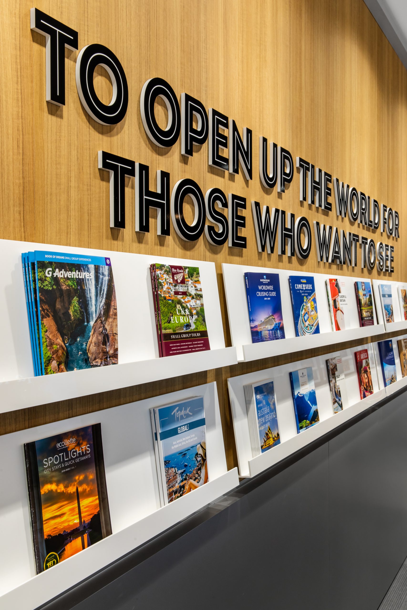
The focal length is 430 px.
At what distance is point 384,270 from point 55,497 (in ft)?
8.88

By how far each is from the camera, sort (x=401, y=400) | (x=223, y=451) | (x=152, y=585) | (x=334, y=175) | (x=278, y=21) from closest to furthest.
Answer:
(x=152, y=585)
(x=223, y=451)
(x=278, y=21)
(x=334, y=175)
(x=401, y=400)

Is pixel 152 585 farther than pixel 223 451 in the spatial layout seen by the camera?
No

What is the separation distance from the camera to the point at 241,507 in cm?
152

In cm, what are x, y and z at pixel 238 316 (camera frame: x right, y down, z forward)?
(13, 4, 154)

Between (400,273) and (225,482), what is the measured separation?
8.65 ft

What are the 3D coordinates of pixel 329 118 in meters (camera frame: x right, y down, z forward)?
(0.69, -1.01, 2.32)

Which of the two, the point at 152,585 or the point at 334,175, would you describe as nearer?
the point at 152,585

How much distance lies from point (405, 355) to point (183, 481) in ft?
7.95

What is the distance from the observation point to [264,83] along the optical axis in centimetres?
180

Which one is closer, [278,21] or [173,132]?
[173,132]

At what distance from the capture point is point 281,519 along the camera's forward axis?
5.69 ft

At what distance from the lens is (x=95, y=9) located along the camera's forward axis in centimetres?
112

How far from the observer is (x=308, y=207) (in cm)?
211

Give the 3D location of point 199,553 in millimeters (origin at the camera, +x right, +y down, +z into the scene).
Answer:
(-12, 777, 1336)

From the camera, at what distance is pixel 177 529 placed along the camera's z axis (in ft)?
4.23

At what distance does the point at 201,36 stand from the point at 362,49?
173 cm

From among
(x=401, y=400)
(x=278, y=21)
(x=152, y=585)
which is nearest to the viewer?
(x=152, y=585)

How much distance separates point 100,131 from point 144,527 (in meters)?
1.03

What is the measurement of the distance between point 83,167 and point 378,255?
2.35m

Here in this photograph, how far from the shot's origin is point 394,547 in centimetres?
280

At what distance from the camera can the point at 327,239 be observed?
226 centimetres

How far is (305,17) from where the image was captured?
81.9 inches
